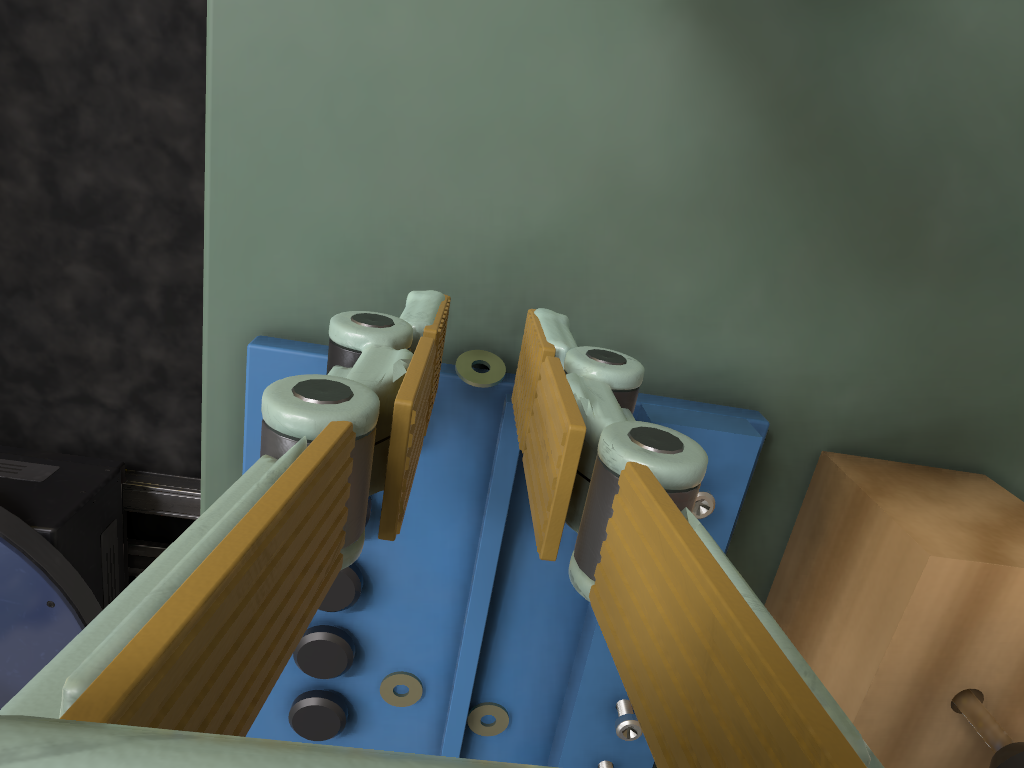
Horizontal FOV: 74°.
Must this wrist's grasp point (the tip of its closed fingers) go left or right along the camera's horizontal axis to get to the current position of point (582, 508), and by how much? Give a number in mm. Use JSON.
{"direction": "right", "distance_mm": 25}

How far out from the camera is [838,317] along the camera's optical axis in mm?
247

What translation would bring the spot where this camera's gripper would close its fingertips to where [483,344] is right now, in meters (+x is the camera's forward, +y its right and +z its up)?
(0.047, -0.001, 0.011)

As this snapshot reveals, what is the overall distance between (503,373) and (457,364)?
0.02 m

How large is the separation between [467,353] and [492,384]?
0.056 ft

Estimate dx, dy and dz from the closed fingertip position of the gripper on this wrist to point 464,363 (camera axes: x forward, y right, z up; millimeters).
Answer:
(41, -8, 4)

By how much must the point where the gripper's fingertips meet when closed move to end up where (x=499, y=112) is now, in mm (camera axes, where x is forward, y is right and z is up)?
(19, 5, 85)

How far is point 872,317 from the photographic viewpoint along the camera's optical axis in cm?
24.8

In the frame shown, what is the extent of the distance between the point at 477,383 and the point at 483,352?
0.055 feet

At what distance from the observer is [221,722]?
82 millimetres

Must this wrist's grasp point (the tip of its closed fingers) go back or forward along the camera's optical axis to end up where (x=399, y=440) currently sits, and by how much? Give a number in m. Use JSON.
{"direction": "back", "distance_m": 0.068}

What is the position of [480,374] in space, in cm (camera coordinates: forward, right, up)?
(23.8, -1.1, 0.3)

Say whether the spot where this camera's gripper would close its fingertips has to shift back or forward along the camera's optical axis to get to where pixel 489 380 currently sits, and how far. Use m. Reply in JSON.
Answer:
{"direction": "forward", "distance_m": 0.036}

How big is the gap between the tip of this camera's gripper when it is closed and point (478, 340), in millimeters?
48

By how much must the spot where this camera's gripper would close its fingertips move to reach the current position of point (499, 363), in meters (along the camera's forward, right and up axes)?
(0.044, 0.005, 0.004)

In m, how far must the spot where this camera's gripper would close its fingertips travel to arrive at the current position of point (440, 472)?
0.07

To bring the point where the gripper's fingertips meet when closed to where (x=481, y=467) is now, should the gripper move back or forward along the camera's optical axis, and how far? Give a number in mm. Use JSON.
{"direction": "forward", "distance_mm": 51}

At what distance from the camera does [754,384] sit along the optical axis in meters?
0.26

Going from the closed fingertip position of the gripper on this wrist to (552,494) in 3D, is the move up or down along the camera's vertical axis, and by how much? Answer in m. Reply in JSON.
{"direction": "down", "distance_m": 0.026}

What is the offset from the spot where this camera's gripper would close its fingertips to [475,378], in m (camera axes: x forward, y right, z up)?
(0.036, -0.004, -0.001)
